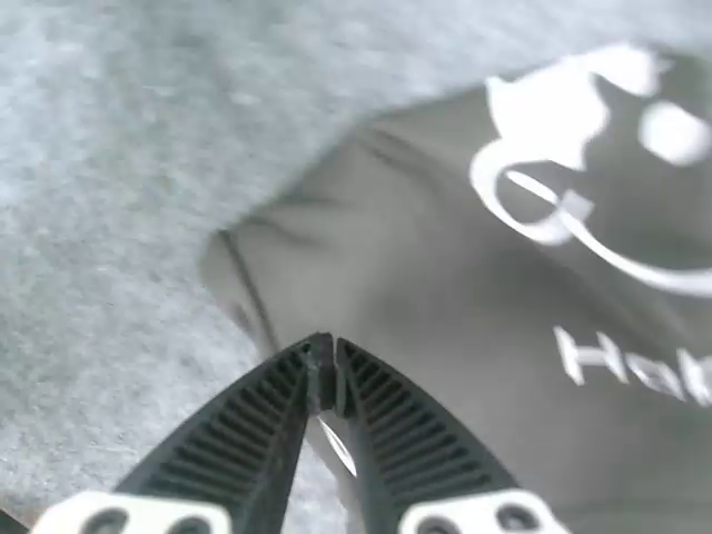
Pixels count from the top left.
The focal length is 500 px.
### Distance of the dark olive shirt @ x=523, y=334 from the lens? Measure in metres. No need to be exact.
0.18

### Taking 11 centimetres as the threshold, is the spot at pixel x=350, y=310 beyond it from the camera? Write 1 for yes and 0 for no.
1

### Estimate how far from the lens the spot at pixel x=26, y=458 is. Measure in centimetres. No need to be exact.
21

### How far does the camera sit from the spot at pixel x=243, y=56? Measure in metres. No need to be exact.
0.14

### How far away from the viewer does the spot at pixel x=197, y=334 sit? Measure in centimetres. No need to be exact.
18

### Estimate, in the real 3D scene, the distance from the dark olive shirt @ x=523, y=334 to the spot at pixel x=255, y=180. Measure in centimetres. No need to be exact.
11

